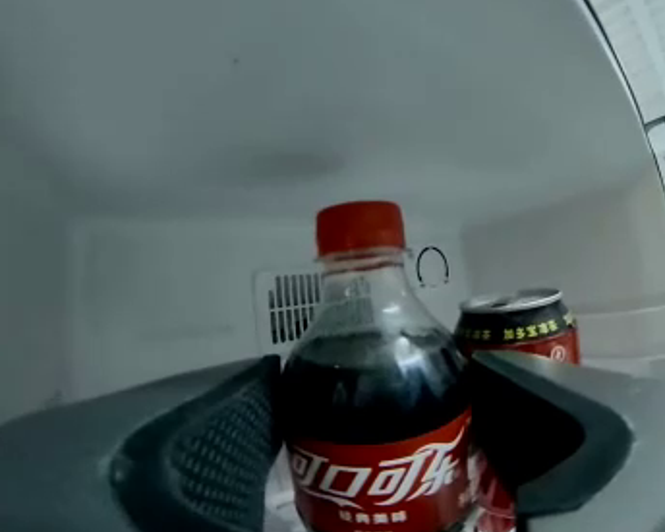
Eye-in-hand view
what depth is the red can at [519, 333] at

The depth of the red can at [519, 333] is 0.111 m.

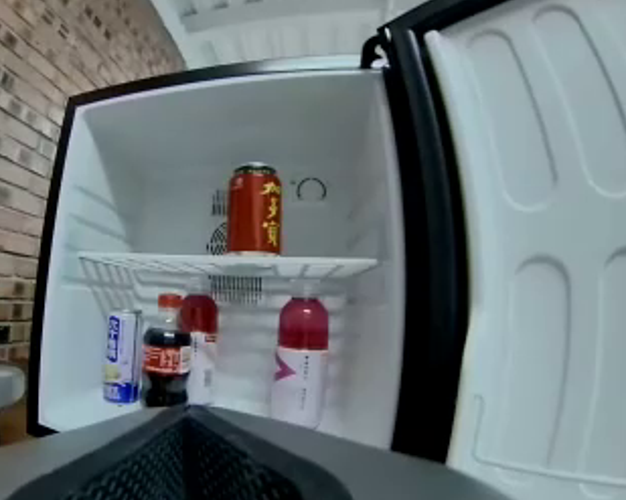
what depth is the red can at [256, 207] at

The depth of the red can at [256, 207] is 0.349 m.

